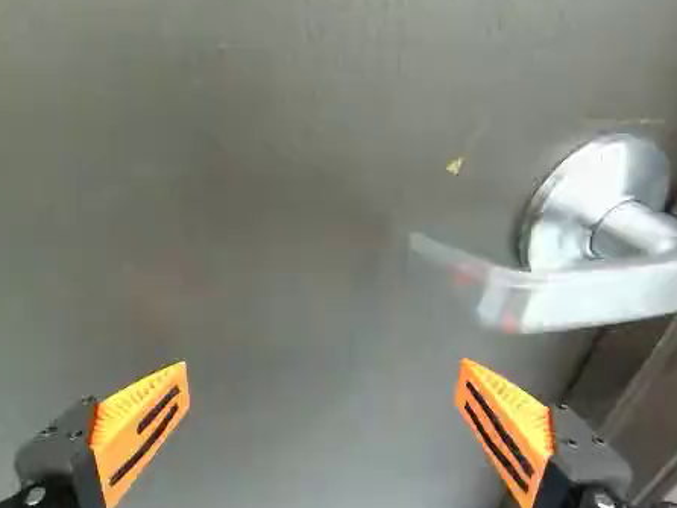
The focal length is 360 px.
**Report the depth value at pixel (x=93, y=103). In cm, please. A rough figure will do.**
The camera is 13 cm from pixel (x=93, y=103).

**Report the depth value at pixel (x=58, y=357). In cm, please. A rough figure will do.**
The camera is 16 cm from pixel (x=58, y=357).

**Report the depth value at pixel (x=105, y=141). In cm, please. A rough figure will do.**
The camera is 13 cm from pixel (x=105, y=141).

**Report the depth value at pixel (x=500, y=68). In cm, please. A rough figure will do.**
The camera is 17 cm from pixel (x=500, y=68).

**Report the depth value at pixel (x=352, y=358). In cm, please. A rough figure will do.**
The camera is 22 cm from pixel (x=352, y=358).

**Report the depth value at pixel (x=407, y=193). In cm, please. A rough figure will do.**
The camera is 18 cm from pixel (x=407, y=193).

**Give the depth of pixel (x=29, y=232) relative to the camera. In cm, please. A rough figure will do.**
About 14 cm from the camera.

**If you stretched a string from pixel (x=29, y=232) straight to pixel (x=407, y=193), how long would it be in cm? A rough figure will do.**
Looks like 17 cm.

